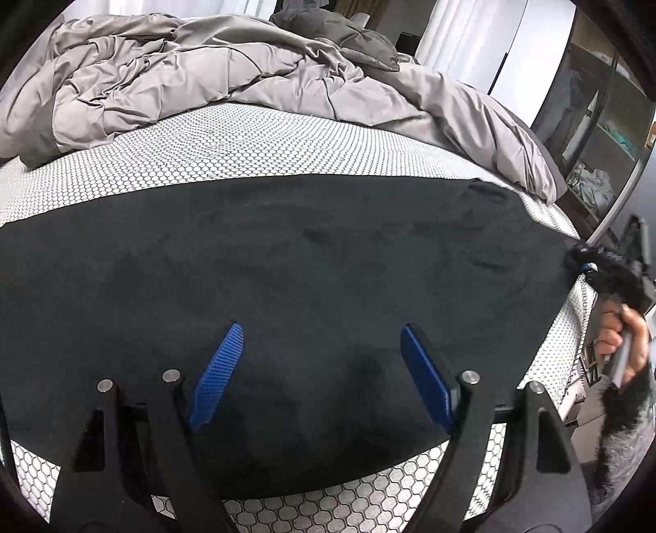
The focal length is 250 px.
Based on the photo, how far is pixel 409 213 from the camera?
11.75 inches

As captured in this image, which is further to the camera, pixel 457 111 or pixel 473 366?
pixel 457 111

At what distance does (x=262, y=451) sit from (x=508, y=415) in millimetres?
124

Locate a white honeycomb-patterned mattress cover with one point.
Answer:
(253, 143)

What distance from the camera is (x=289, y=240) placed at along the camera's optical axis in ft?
0.754

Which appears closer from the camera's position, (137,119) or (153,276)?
(153,276)

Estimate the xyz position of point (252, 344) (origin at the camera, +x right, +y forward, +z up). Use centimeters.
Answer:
(-4.6, 15.9, -5.5)

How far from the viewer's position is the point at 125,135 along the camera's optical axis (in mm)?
330

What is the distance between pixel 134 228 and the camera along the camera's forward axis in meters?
0.201

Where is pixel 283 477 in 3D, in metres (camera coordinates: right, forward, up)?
(-0.021, 0.102, -0.120)

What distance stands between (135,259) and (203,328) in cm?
9.7

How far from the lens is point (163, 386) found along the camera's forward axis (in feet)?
0.214

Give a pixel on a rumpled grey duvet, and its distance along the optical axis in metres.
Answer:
(197, 77), 0.414 metres

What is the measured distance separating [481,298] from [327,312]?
176 mm

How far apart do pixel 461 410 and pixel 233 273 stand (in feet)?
0.593

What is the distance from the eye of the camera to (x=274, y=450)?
113 mm

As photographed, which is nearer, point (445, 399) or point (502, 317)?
point (445, 399)

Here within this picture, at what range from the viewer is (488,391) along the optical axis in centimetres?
6.4

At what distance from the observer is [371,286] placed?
0.705ft
